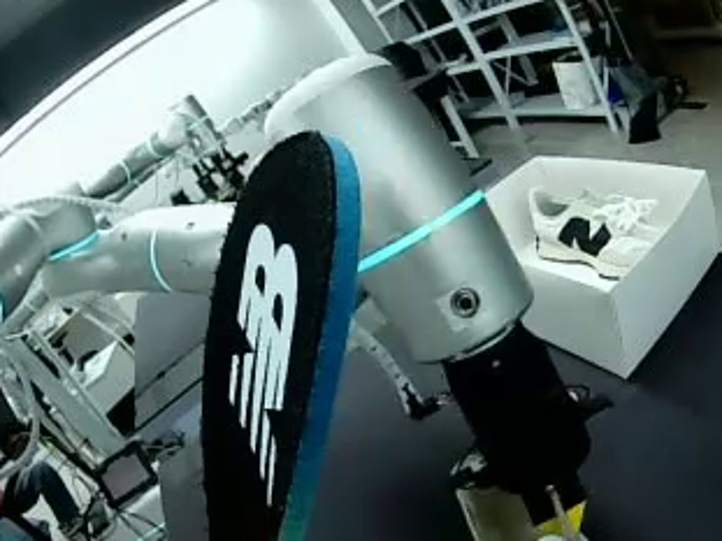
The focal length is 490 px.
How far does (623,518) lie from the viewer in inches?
15.81

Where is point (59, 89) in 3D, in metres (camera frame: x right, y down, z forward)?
(-2.630, -1.826, 3.666)

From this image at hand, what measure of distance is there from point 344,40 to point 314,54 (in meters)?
0.38

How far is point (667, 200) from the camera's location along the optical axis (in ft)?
2.12

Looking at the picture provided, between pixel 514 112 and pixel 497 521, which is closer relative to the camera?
pixel 497 521

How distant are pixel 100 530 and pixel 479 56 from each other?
4.28 m

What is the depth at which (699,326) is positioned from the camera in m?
0.55

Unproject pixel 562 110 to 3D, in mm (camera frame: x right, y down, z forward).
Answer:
(1590, -1298, 3459)

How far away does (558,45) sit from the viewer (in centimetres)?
314.5

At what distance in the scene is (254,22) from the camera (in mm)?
4311

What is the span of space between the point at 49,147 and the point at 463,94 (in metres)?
4.11

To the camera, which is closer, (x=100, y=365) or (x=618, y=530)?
(x=618, y=530)

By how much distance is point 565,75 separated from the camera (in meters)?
3.17

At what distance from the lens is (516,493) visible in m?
0.32

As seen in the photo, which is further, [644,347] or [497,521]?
[644,347]

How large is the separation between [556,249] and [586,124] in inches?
125.37

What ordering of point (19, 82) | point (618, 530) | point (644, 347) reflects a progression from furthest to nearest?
point (19, 82), point (644, 347), point (618, 530)

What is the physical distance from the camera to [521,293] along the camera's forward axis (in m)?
0.29

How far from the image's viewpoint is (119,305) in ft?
12.99

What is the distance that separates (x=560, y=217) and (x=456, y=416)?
0.39 m

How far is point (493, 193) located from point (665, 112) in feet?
9.85

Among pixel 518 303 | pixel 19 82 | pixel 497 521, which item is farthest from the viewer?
pixel 19 82

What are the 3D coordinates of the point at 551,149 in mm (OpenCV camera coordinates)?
(1405, -927, 3342)
